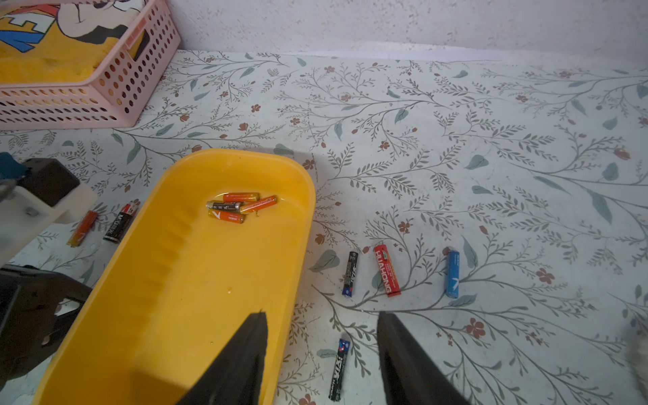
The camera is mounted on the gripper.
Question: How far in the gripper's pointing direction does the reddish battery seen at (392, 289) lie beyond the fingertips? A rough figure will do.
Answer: 10 centimeters

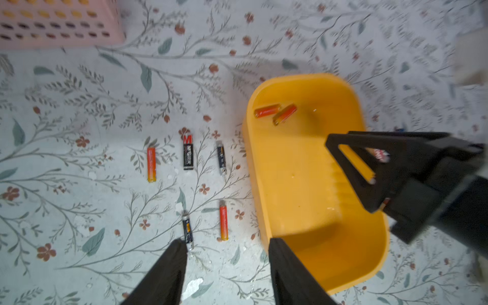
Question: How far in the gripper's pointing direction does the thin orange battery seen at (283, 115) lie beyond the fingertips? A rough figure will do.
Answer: 20 centimeters

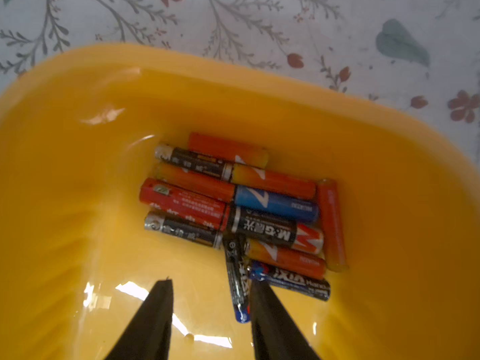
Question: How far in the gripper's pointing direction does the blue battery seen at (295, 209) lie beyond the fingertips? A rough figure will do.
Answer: 3 centimeters

